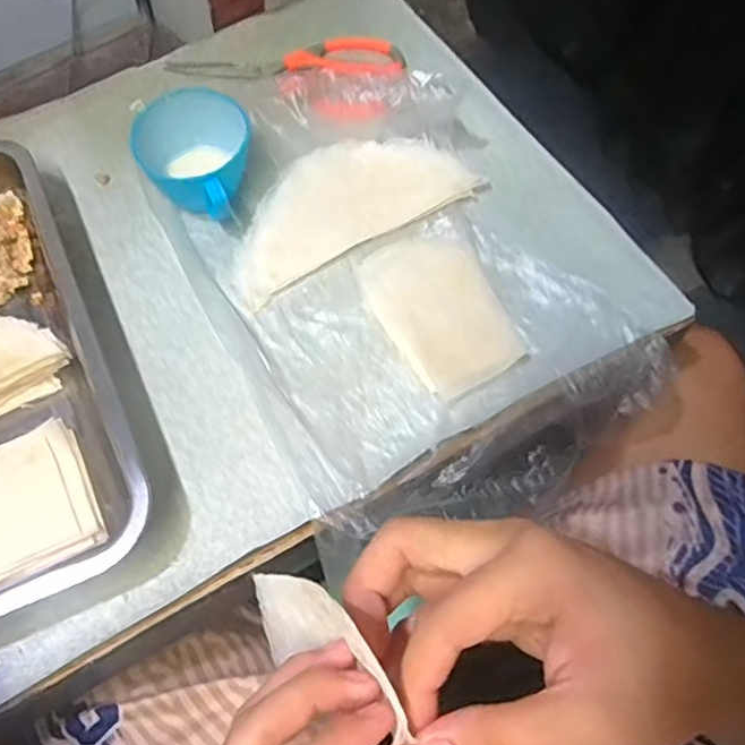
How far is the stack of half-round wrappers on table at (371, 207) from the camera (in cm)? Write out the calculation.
Edge pixels: (238, 285), (465, 164)
Physical span across the line of sight ≈ 19.8 cm
Apparent span = √((465 - 238)² + (285 - 164)²) = 257 px
Focal length ≈ 680 px
Distance = focal length × physical span / apparent span = 680 × 19.8 / 257 = 52.4 cm
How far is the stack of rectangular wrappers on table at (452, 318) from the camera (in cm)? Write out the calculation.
Edge pixels: (399, 240), (481, 385)
Physical span across the line of sight ≈ 11.8 cm
Apparent span = √((481 - 399)² + (385 - 240)²) = 167 px
Distance = focal length × physical span / apparent span = 680 × 11.8 / 167 = 48.0 cm
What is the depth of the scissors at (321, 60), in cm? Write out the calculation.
Edge pixels: (165, 69), (407, 69)
Physical span across the line of sight ≈ 21.0 cm
Apparent span = 407 - 165 = 242 px
Distance = focal length × physical span / apparent span = 680 × 21.0 / 242 = 59.0 cm
